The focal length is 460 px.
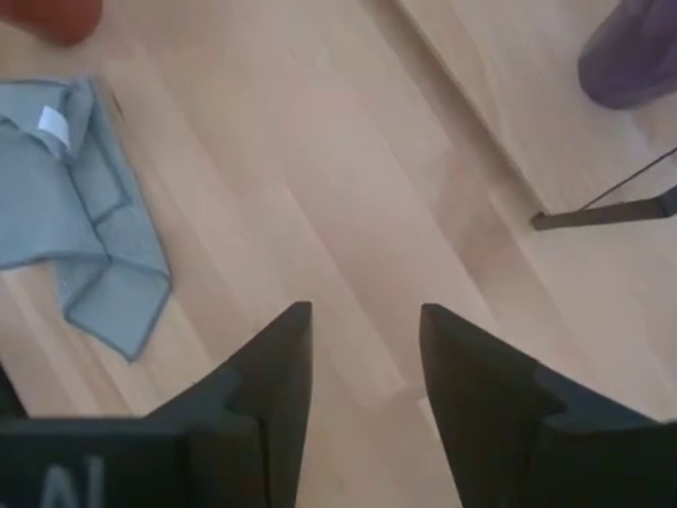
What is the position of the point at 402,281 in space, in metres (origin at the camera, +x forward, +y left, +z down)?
(0.397, -0.055, 0.024)

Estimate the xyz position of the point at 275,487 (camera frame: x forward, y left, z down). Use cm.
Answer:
(7.0, 1.0, 3.6)

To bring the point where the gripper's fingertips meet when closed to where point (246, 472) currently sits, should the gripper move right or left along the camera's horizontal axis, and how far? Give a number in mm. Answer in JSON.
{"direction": "left", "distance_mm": 19}

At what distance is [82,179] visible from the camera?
1.348 feet

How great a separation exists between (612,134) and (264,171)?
279 millimetres

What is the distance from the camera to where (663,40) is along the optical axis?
24.0 cm

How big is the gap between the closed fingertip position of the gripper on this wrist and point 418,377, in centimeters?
30.6

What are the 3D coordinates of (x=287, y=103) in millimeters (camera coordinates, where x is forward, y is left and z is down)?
(406, 46, -134)

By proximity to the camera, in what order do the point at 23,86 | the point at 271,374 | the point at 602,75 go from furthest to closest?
the point at 23,86 > the point at 602,75 > the point at 271,374

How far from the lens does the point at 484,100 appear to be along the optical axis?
349 mm

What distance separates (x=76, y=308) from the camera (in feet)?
1.352

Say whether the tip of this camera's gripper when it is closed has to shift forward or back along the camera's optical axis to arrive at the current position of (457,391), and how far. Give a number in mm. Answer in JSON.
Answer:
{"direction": "back", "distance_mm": 26}

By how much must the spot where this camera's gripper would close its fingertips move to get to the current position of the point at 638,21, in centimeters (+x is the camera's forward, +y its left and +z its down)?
(14.3, -15.7, -14.6)

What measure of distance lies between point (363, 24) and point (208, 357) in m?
0.328

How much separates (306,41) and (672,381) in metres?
0.424

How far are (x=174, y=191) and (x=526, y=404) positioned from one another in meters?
0.402

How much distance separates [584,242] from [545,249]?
3.2 centimetres

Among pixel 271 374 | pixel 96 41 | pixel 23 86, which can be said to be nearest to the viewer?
pixel 271 374

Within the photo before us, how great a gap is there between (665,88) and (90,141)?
446 millimetres

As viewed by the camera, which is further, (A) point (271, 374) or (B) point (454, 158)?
(B) point (454, 158)

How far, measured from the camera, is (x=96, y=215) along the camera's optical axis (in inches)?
16.16

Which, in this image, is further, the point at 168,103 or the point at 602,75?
the point at 168,103

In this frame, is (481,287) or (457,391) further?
(481,287)

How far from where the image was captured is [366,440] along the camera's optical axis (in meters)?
0.400

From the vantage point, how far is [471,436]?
0.078 m

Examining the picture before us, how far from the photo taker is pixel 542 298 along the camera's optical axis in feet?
1.271

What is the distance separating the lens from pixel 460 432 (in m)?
0.083
